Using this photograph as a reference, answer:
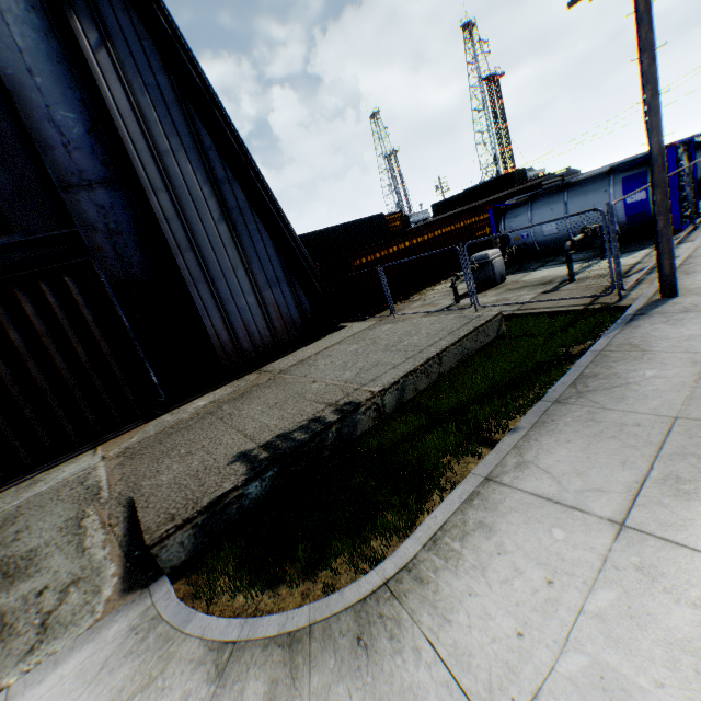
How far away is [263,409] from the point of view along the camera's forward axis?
24.3 feet

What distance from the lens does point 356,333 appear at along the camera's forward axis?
1151 cm

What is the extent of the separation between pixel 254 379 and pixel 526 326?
24.0 feet

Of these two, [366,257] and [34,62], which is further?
[366,257]

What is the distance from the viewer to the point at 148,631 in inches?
142

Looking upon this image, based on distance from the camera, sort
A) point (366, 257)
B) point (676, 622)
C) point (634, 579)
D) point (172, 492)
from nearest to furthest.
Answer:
1. point (676, 622)
2. point (634, 579)
3. point (172, 492)
4. point (366, 257)

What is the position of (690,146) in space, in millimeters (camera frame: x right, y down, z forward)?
(12819, -7699, 13211)

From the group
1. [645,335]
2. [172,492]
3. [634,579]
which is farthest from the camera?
[645,335]

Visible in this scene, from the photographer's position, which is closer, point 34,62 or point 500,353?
point 500,353

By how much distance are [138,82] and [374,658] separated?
13090mm

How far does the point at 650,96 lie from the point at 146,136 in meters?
11.5

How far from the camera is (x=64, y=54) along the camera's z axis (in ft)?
27.9

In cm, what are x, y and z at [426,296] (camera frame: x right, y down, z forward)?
(363, -259, 1672)

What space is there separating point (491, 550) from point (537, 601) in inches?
21.9

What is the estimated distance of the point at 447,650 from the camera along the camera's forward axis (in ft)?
8.48

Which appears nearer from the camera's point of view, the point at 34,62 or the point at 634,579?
the point at 634,579

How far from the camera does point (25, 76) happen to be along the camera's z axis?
26.6ft

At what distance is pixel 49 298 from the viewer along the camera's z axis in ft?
27.1

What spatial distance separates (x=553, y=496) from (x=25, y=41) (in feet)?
44.8

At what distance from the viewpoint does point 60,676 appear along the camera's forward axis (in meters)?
3.44

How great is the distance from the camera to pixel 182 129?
10.1m

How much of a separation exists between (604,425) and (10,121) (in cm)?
1283

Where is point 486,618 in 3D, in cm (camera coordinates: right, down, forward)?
(105, 206, 270)
